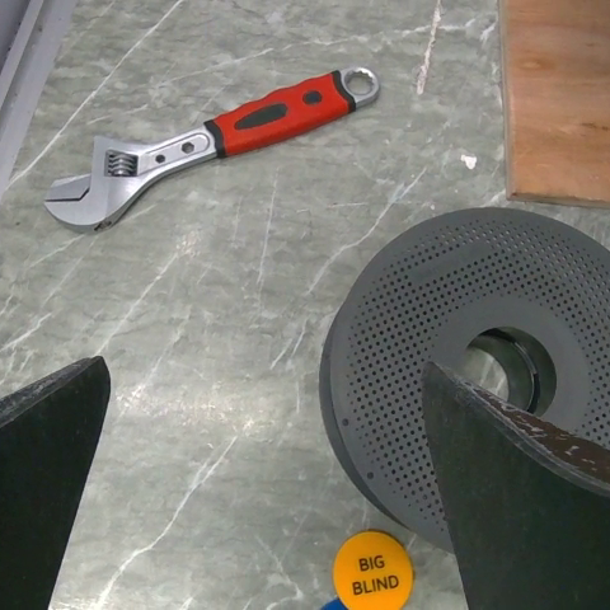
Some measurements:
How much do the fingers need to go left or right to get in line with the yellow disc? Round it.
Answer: right by 0.06m
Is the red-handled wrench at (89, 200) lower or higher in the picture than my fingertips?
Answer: higher
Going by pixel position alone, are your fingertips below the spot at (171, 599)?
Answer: nope
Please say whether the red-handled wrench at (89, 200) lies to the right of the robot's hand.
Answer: nope
